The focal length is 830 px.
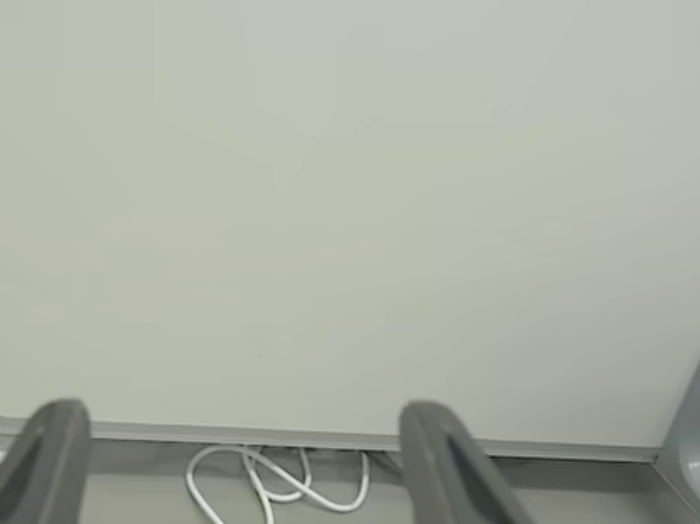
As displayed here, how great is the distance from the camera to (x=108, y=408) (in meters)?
0.77

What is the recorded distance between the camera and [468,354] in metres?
0.82

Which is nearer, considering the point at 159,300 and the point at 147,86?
the point at 147,86

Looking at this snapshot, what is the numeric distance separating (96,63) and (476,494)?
630 millimetres

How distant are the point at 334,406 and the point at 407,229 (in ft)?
0.65

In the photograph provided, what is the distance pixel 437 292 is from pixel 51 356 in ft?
1.21

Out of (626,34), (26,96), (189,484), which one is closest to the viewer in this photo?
(26,96)

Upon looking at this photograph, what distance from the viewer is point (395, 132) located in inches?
28.18

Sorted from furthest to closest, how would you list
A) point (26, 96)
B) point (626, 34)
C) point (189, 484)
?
point (189, 484), point (626, 34), point (26, 96)

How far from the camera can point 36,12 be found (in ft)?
2.05

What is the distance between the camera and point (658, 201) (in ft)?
2.58

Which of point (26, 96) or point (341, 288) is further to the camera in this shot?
point (341, 288)

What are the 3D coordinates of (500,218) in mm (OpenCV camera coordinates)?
(135, -37, 766)

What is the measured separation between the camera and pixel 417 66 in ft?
2.29

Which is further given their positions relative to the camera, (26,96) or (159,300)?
(159,300)

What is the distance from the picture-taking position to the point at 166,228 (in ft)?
2.34

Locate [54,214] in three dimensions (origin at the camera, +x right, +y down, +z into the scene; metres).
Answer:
(-0.252, -0.040, 0.691)

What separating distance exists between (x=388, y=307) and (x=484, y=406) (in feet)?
0.53

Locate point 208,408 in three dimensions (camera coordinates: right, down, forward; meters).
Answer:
(-0.140, 0.147, 0.798)

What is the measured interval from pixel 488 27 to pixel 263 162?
0.686 feet

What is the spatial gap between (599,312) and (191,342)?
0.40 m

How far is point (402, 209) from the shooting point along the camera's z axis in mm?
745

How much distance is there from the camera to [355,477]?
88.8 cm
